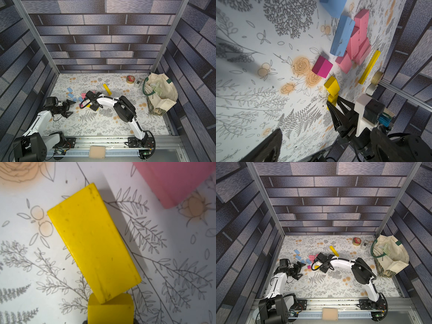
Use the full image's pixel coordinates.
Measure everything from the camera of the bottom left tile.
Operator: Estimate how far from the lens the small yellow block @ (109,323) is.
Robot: Depth: 7.4 centimetres.
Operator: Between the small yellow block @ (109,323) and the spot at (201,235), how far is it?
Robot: I'd say 8.5 centimetres.
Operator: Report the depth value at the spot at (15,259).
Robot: I'd estimate 8.7 centimetres.
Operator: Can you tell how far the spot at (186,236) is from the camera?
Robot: Looks like 9.0 centimetres.
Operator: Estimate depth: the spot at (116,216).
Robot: It's about 8.7 centimetres away.
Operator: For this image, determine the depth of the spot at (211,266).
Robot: Around 9.3 centimetres.
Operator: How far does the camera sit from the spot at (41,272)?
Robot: Around 8.8 centimetres.
